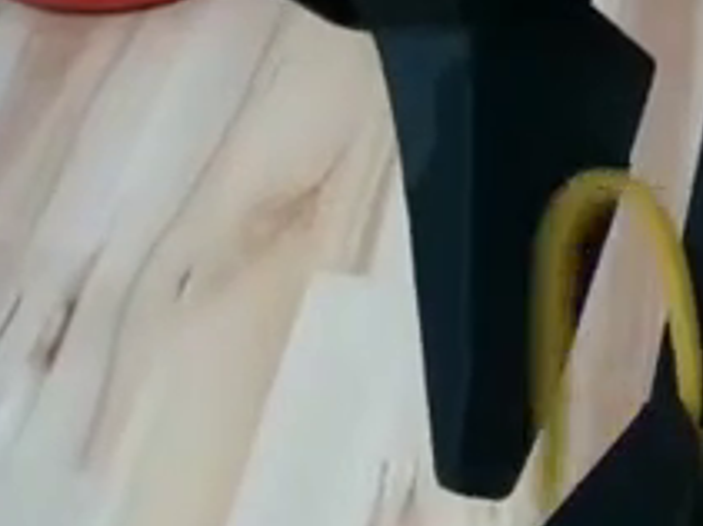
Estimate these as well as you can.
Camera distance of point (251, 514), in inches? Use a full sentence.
Seen from the camera, point (251, 514) lies at a depth of 13.9 inches.
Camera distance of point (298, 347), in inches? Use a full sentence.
Seen from the camera, point (298, 347) lies at a depth of 15.3 inches.
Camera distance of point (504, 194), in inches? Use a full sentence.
Seen from the camera, point (504, 194) lies at a depth of 5.5 inches.
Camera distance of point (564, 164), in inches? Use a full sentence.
Seen from the camera, point (564, 164) lies at a depth of 5.9 inches.
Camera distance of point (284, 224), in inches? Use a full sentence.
Seen from the camera, point (284, 224) lies at a depth of 16.7 inches.
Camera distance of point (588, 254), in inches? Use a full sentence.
Seen from the camera, point (588, 254) lies at a depth of 6.0 inches.
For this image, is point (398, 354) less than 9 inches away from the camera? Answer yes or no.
No.
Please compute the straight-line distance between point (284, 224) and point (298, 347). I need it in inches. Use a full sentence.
The vector from point (284, 224) to point (298, 347) has a length of 2.3 inches.
